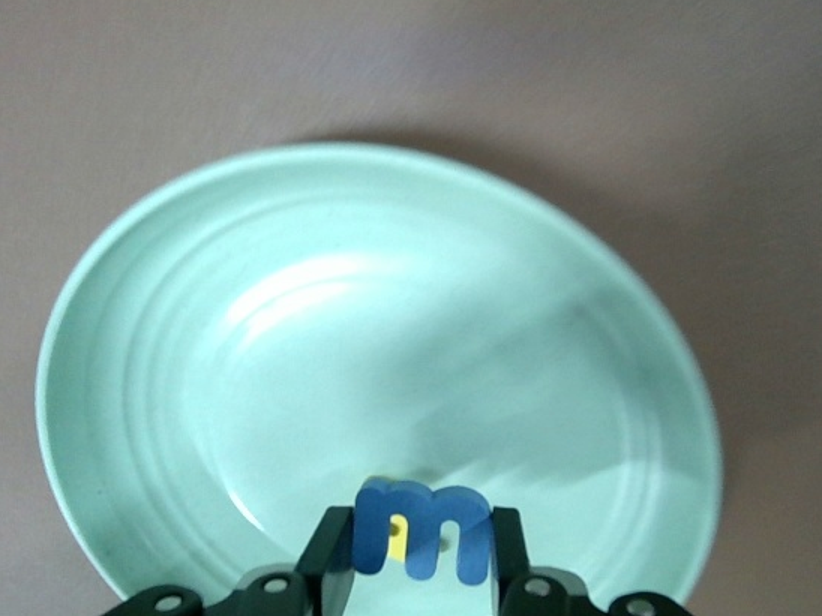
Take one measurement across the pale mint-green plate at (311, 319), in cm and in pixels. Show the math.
Actual span ~ 17.9 cm
Edge pixels: (39, 368), (701, 378)
Span in pixels = sqrt((701 - 39)**2 + (378 - 368)**2) = 662 px
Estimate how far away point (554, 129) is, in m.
0.15
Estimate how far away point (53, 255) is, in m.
0.18
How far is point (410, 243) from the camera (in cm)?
16.1
